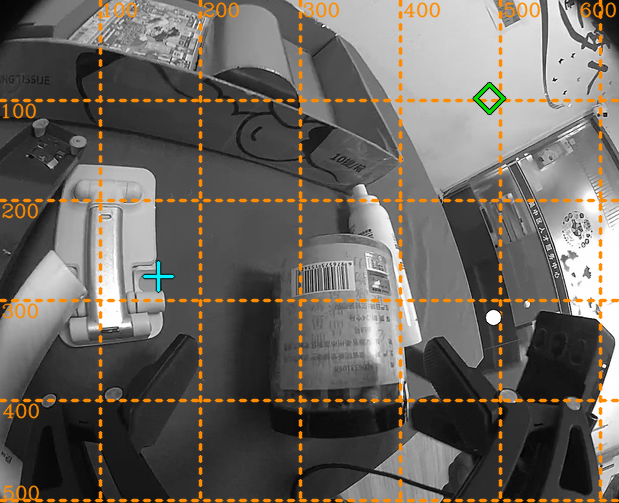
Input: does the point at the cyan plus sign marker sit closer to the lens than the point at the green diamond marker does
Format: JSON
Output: {"answer": true}
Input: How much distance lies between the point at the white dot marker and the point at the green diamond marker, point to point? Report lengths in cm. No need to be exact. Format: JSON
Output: {"answer_cm": 177}
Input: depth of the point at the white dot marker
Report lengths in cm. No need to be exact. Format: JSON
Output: {"answer_cm": 192}
